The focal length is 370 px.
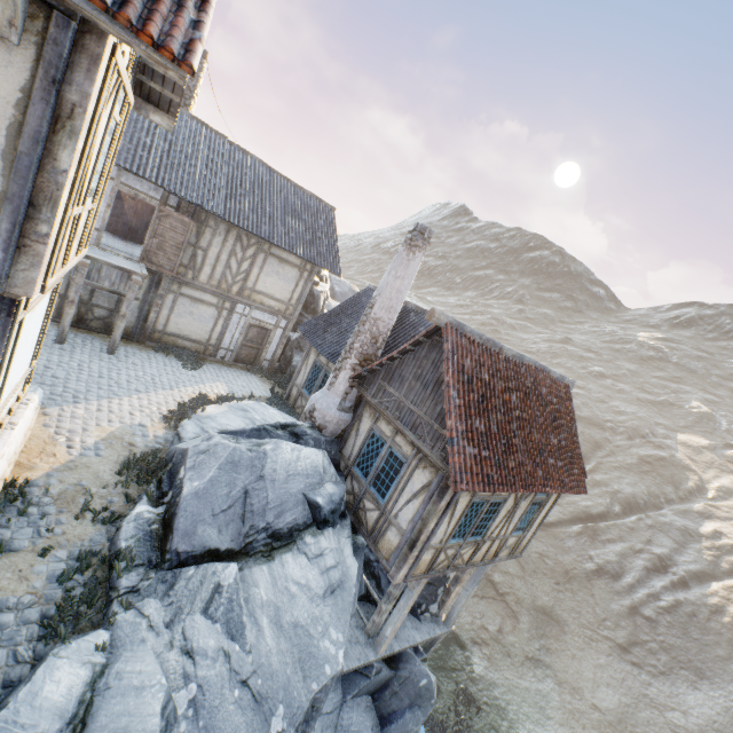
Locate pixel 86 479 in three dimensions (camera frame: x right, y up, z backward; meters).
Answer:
(-5.63, -2.27, -7.38)

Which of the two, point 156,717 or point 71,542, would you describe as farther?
point 71,542

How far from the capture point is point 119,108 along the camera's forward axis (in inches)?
228

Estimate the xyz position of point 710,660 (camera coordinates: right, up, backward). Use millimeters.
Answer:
(20542, -17534, -21875)

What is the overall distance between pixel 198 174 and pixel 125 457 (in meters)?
10.9

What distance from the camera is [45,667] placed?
4301 millimetres

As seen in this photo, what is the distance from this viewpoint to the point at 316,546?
8.27 meters

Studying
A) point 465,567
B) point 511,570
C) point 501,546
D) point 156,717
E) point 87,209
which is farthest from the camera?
point 511,570

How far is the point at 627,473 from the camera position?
120 ft

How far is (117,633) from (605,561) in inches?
1256

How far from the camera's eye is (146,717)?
423cm

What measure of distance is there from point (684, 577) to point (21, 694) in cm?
3637

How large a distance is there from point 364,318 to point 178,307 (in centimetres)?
862

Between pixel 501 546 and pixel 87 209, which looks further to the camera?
pixel 501 546

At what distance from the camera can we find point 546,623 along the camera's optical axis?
2300 centimetres

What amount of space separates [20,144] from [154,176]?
10231 mm

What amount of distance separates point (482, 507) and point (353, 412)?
4412 mm

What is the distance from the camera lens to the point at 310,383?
14500 millimetres

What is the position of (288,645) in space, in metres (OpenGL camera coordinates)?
(-1.27, -4.52, -5.93)

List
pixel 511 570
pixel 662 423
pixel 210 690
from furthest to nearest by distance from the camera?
pixel 662 423 → pixel 511 570 → pixel 210 690

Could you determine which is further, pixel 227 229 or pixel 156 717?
pixel 227 229

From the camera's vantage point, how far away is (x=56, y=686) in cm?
421

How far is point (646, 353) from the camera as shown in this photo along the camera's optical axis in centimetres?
7006
